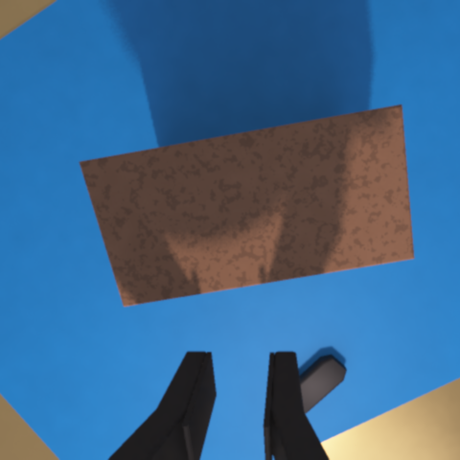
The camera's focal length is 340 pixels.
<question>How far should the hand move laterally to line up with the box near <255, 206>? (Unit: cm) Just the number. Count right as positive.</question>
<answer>0.5</answer>
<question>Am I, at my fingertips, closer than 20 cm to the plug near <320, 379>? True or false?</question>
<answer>True</answer>
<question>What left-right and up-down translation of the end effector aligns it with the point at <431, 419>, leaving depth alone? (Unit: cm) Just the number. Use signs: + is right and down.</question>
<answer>(11.5, 11.0)</answer>
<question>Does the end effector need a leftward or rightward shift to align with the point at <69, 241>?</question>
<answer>left</answer>
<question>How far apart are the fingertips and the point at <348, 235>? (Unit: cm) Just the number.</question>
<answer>6.4</answer>
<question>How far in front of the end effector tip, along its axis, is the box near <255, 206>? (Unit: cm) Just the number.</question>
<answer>1.0</answer>
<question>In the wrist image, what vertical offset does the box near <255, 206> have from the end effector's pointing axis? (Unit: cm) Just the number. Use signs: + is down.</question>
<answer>-6.1</answer>
